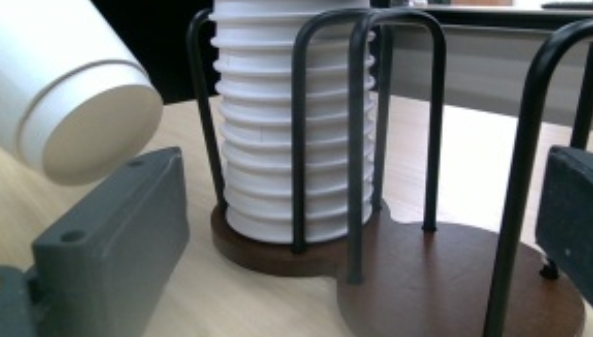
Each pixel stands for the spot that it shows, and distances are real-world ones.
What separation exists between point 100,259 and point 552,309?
185 millimetres

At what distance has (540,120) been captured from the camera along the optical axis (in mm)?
126

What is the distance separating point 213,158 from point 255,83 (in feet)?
0.226

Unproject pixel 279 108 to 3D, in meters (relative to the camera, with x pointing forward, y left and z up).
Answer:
(0.213, 0.007, 0.029)

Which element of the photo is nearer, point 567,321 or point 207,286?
point 567,321

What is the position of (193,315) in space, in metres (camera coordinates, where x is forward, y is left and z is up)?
(0.209, 0.046, -0.066)

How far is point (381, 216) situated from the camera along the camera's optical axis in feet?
0.861

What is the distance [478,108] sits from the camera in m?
1.559

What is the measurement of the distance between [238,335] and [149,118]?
0.360ft

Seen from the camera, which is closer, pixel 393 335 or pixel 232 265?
pixel 393 335

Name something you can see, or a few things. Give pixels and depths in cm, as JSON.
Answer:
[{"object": "holder", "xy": [465, 307], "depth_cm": 18.8}]

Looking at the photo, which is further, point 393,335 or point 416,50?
point 416,50

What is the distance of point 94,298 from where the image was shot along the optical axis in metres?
0.065

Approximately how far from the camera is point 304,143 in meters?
0.211

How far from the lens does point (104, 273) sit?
2.53 inches

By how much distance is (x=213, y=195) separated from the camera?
12.92 inches

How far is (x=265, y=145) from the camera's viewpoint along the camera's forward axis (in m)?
0.219

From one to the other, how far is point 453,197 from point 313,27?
0.607 ft
